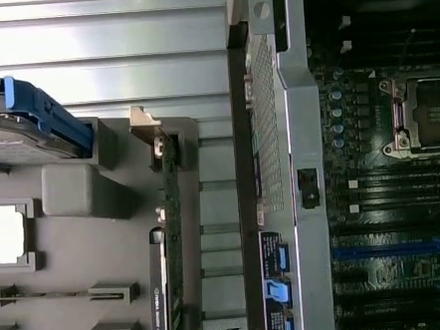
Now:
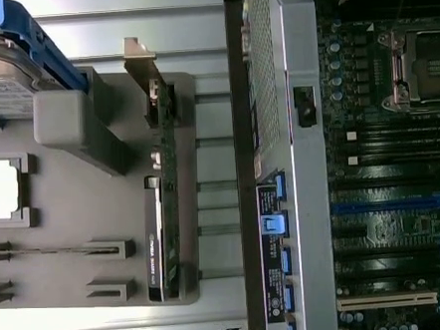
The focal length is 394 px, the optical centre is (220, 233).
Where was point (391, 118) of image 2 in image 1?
[392, 164]
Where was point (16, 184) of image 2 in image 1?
[22, 230]
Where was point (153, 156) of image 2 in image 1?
[158, 211]
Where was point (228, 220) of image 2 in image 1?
[231, 262]
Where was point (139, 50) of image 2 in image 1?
[145, 118]
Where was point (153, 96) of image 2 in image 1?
[158, 152]
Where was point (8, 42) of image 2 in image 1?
[17, 118]
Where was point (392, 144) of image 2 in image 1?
[393, 189]
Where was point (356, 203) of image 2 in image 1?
[358, 248]
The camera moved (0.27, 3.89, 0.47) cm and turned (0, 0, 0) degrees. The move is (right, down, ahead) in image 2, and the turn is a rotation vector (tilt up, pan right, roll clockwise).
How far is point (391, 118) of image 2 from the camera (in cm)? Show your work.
In image 1: (392, 164)
Lens distortion: small
Corrected for the turn = (392, 164) rotated by (0, 0, 0) degrees = (392, 164)
Shift in y = 164 - 118 = 46 px
Pixels from centre = 164 - 233 = -69 px
Depth = (focal length * move down - pixels from centre * move ahead) / shift = (394 * 3.89 - (-69) * 0.47) / 46 = (1532.66 - (-32.43)) / 46 = 1565.09 / 46 = 34.0 cm
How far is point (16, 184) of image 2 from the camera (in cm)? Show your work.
In image 1: (22, 230)
Lens distortion: small
Corrected for the turn = (22, 230) rotated by (0, 0, 0) degrees = (22, 230)
Shift in y = 230 - 184 = 46 px
Pixels from centre = 230 - 233 = -3 px
Depth = (focal length * move down - pixels from centre * move ahead) / shift = (394 * 3.89 - (-3) * 0.47) / 46 = (1532.66 - (-1.41)) / 46 = 1534.07 / 46 = 33.3 cm
